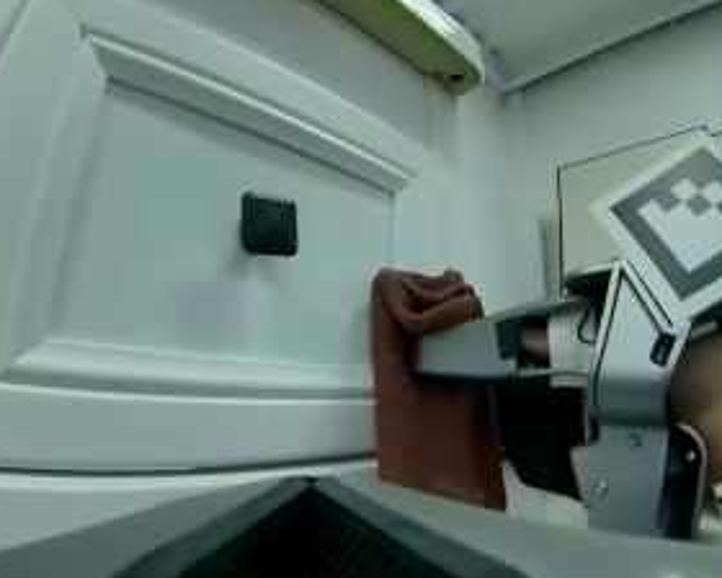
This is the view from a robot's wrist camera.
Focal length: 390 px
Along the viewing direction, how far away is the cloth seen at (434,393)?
Around 0.22 metres.

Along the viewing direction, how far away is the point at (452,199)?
Around 0.33 metres.

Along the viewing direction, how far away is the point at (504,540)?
Around 0.07 metres.

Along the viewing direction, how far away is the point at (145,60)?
Around 0.15 metres.

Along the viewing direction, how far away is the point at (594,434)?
Around 0.15 metres.

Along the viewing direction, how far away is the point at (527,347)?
Around 0.18 metres.

